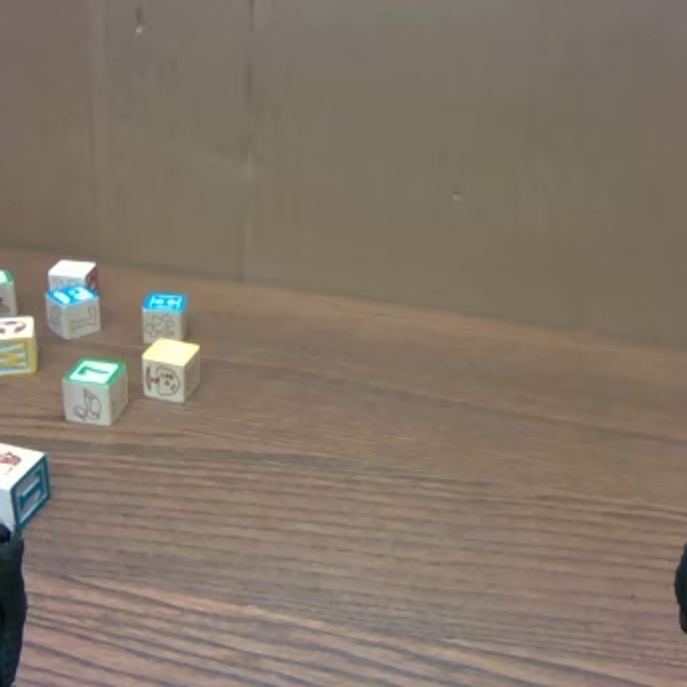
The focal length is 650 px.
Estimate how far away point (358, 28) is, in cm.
53.3
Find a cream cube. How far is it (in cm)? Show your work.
Pixel: (168, 364)
Edge pixels: (170, 340), (170, 400)
Size in pixels = 400 - 340 = 60 px
Actual size: about 4.1 cm
Depth = focal length * actual size / size in pixels = 650 * 4.1 / 60 = 44.4 cm
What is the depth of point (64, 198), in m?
0.63
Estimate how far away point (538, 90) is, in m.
0.54
